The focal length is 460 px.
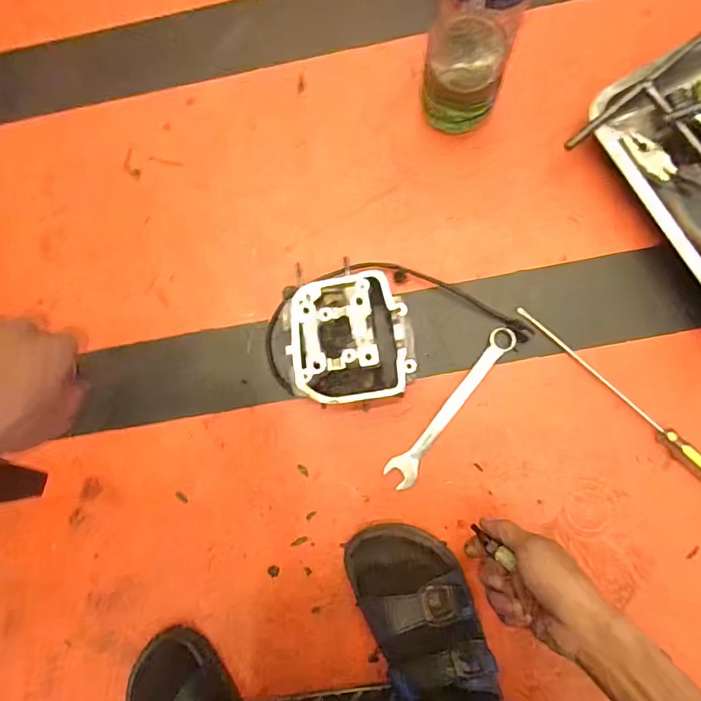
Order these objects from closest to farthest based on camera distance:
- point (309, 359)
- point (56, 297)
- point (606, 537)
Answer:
1. point (309, 359)
2. point (606, 537)
3. point (56, 297)

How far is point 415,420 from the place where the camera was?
0.490 meters

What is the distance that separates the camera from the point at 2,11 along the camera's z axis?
60.4 centimetres

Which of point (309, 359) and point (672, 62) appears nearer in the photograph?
point (309, 359)

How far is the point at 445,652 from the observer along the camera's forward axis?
1.346ft

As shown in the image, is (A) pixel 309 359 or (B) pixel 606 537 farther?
(B) pixel 606 537

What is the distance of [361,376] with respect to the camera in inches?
18.21

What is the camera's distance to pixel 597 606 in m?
0.342

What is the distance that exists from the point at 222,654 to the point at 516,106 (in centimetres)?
68.9

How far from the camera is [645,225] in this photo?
0.477 m

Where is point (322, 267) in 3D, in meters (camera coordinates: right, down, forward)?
(-0.032, -0.096, 0.529)

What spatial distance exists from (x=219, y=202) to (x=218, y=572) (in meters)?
0.425

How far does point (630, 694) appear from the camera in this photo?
1.050 ft

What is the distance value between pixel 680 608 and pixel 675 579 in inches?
1.10

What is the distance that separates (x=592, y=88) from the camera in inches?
20.83

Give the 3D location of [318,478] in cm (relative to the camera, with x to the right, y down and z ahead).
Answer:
(-3.5, 14.0, 49.9)

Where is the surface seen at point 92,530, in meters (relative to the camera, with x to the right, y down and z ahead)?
(-0.291, 0.202, 0.515)

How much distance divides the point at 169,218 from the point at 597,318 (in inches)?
20.12

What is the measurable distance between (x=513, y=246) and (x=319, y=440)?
0.997 feet

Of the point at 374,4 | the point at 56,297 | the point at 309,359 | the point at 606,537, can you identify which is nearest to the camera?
the point at 309,359

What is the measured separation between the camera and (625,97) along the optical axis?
1.551ft

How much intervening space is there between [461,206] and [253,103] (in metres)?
0.285
